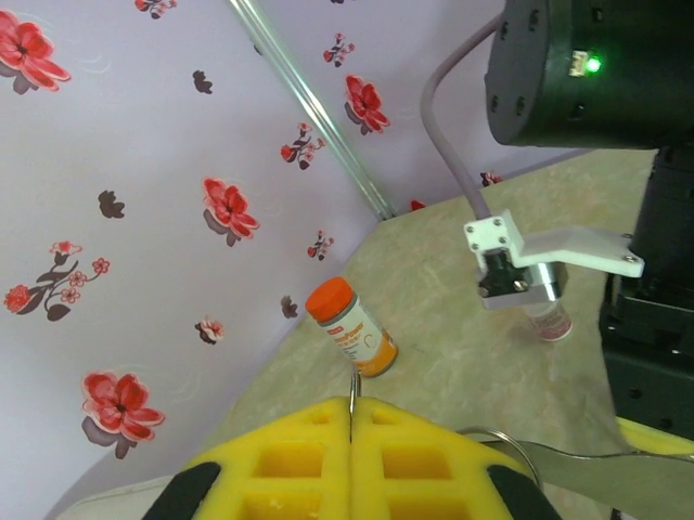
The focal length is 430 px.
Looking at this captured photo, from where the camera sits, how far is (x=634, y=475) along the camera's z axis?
24.2 cm

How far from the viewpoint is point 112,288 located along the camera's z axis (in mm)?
580

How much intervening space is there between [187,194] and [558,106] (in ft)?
2.054

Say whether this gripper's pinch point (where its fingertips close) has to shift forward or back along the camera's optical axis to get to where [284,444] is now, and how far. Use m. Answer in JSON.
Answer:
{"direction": "back", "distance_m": 0.024}

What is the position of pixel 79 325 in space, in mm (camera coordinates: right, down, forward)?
(-347, 86, 548)

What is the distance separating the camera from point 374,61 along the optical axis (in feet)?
2.423

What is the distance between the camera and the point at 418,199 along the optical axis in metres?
0.886

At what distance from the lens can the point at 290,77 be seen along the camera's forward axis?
0.830 metres

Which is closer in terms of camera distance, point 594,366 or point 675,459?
point 675,459

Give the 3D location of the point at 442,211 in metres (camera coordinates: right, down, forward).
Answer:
(0.167, -0.083, 0.741)

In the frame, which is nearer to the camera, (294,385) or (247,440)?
(247,440)

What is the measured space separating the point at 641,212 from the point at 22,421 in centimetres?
63.3

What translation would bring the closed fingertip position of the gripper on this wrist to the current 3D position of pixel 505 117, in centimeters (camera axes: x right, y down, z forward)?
(6.0, -8.4, 6.7)

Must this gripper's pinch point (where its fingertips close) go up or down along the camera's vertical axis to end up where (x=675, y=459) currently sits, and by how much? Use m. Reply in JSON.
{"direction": "down", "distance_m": 0.081}

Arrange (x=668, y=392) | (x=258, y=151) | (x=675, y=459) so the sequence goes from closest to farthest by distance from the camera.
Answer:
(x=668, y=392) → (x=675, y=459) → (x=258, y=151)

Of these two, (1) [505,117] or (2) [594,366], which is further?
(2) [594,366]

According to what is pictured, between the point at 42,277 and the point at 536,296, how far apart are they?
576 millimetres

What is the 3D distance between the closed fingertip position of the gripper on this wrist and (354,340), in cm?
35.8

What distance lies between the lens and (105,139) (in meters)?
0.608

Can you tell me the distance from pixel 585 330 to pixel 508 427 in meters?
0.105

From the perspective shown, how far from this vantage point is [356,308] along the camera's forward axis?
17.57 inches

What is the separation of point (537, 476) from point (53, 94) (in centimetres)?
70.5

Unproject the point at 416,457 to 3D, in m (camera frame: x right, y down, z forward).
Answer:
(0.012, 0.034, 0.072)

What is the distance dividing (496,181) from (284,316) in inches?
17.61

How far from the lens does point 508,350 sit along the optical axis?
1.254ft

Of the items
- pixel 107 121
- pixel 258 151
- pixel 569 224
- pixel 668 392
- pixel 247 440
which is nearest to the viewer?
pixel 247 440

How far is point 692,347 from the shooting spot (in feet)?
0.524
